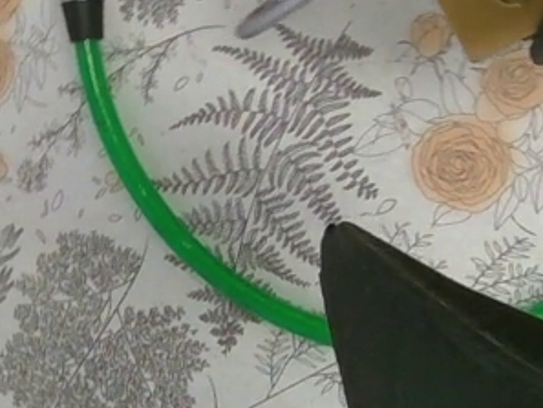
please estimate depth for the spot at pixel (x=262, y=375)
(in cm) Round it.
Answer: It's about 38 cm away.
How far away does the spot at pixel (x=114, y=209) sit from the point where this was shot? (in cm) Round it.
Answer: Depth: 39 cm.
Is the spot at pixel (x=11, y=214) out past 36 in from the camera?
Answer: no
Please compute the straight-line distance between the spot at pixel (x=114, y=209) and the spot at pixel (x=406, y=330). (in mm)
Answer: It comes to 288 mm.
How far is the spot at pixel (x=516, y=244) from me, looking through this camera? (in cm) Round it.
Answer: Estimated at 36 cm.
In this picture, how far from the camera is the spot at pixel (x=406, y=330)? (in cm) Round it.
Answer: About 11 cm from the camera.
